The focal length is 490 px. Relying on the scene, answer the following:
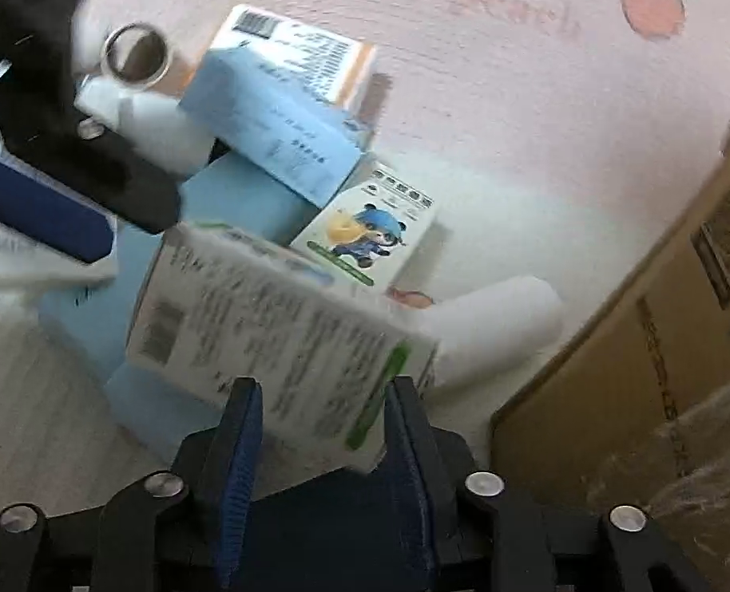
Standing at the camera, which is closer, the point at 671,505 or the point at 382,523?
the point at 671,505

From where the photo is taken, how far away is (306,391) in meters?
0.134

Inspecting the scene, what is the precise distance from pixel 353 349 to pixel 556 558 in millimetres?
77

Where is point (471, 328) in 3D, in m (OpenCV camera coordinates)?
(0.054, 0.017, 0.246)

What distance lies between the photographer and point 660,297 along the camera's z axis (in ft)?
0.450

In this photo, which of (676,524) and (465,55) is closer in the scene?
(676,524)

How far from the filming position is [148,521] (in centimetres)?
6.3

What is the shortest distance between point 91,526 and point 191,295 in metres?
0.072

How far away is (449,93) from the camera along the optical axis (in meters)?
0.344

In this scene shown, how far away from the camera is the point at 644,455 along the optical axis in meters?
0.139

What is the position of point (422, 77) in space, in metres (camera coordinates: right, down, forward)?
(0.045, -0.159, 0.336)

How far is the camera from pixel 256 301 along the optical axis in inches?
5.00

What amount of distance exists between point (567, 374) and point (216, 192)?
0.553ft

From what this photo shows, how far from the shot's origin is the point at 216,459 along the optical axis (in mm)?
83

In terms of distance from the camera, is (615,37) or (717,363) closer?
(717,363)

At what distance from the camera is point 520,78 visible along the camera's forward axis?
349 mm

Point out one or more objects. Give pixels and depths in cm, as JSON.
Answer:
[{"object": "white-and-green carton", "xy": [277, 329], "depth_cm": 12.9}, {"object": "soft pink blanket", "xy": [476, 82], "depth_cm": 34.4}]

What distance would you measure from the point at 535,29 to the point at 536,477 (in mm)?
325
